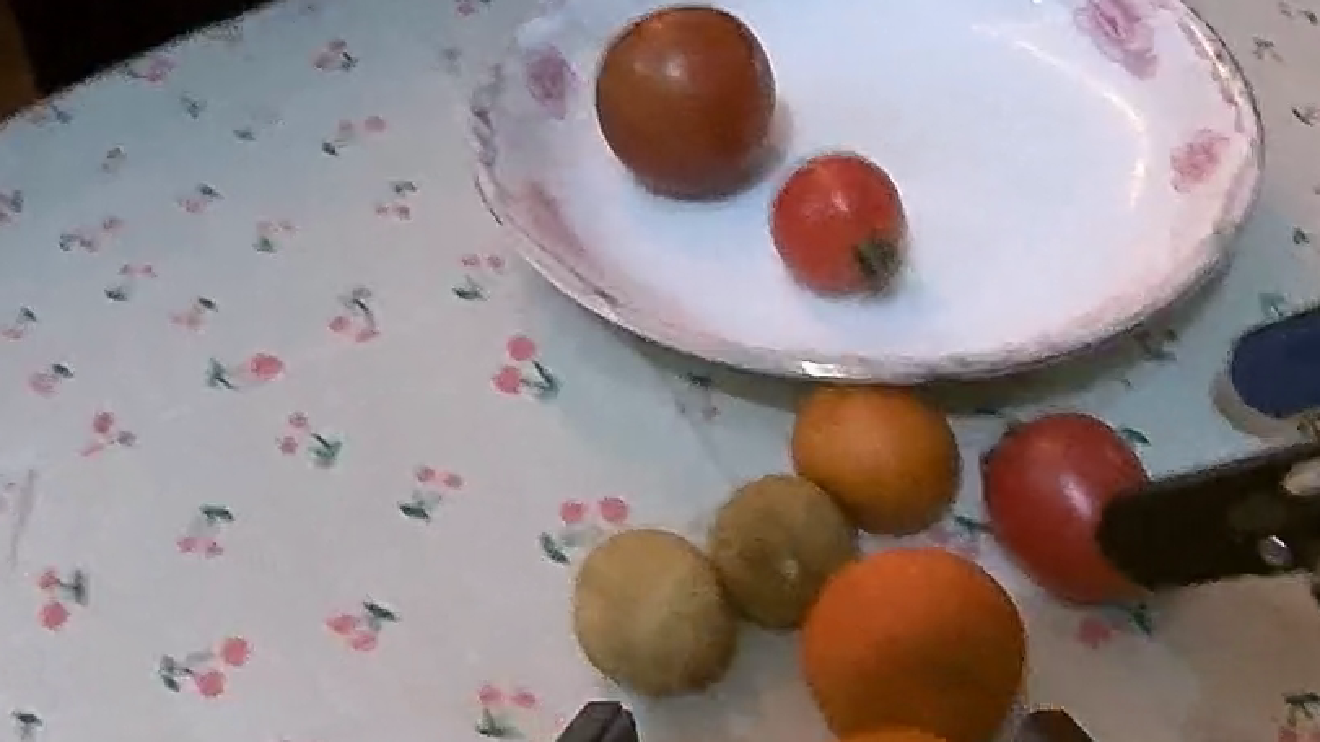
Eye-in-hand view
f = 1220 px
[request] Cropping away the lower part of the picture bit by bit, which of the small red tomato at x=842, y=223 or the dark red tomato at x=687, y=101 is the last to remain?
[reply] the dark red tomato
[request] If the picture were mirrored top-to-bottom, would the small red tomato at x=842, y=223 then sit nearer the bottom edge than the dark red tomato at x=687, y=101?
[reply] no
